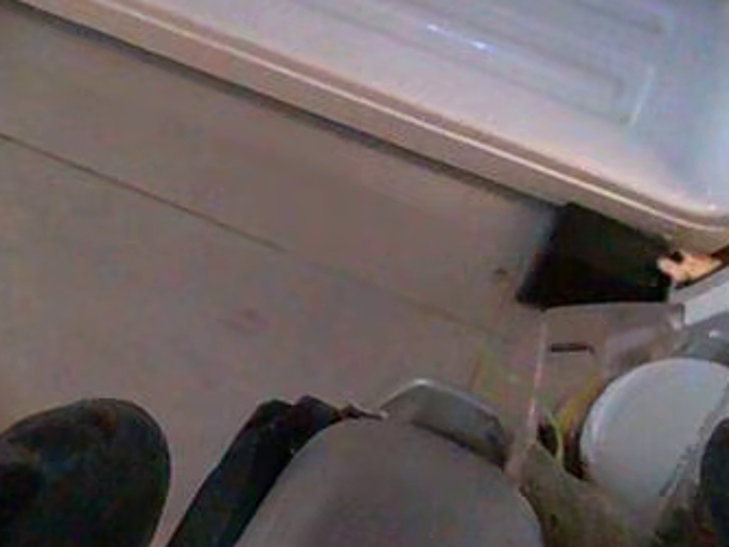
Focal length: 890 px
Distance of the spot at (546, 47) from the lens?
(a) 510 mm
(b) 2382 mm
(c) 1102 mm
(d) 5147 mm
(a)
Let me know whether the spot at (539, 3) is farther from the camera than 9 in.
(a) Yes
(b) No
(a)
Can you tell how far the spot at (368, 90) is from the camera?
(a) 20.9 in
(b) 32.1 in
(a)
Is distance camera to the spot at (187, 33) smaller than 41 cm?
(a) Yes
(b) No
(b)
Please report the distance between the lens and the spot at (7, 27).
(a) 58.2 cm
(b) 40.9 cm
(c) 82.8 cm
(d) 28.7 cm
(a)
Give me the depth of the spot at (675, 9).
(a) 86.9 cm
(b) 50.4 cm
(b)
